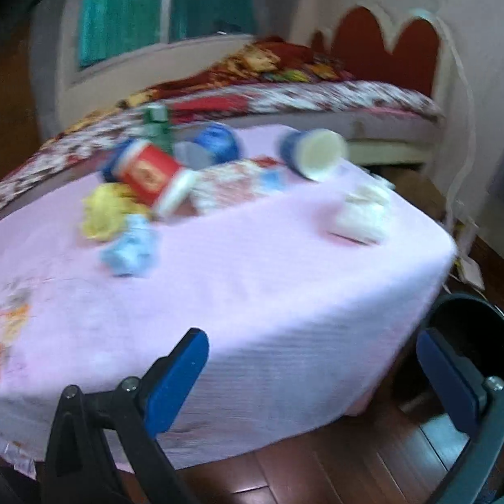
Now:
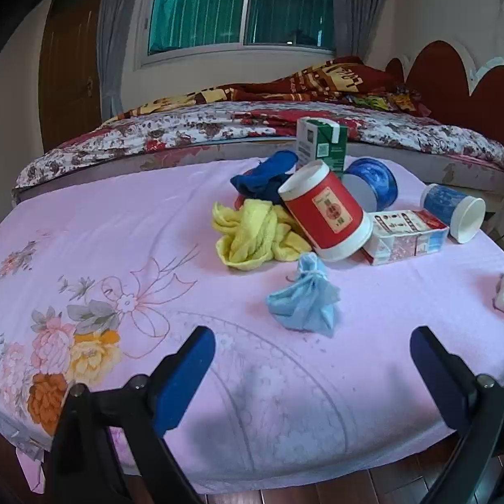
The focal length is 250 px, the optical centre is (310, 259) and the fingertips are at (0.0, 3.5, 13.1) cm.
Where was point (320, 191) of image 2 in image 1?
[136, 162]
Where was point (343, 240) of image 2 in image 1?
[161, 198]
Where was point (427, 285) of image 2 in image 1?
[252, 224]
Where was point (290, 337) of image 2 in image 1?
[114, 282]
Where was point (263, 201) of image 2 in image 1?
[111, 183]
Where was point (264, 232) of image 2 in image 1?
[107, 207]
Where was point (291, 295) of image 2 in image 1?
[115, 249]
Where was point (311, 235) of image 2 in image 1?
[145, 200]
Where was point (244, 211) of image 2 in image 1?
[95, 194]
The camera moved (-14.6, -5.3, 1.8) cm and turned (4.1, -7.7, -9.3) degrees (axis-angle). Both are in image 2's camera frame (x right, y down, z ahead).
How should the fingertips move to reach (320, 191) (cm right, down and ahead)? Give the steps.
Match in image 1: (136, 162)
Lens distortion: too large to triangulate
Depth by eye ~ 21.1 cm
Right of the camera = (x - centre x) * depth / focal length = (320 - 310) * 21.1 / 250 = 0.8 cm
Down from the camera = (y - centre y) * depth / focal length = (191 - 259) * 21.1 / 250 = -5.7 cm
From the fingertips = (right, down, depth) - fingertips = (0.8, -5.7, 21.1) - (0.0, 3.5, 13.1) = (0.8, -9.2, 8.0) cm
Would the fingertips close on that exact spot? no
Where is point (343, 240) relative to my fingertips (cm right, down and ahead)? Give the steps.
Match in image 1: (161, 198)
Lens distortion: too large to triangulate
Depth by eye ~ 23.1 cm
Right of the camera = (x - centre x) * depth / focal length = (343 - 310) * 23.1 / 250 = 3.0 cm
Down from the camera = (y - centre y) * depth / focal length = (240 - 259) * 23.1 / 250 = -1.8 cm
From the fingertips = (right, down, depth) - fingertips = (3.0, -1.8, 23.1) - (0.0, 3.5, 13.1) = (3.0, -5.3, 10.0) cm
Would the fingertips close on that exact spot? no
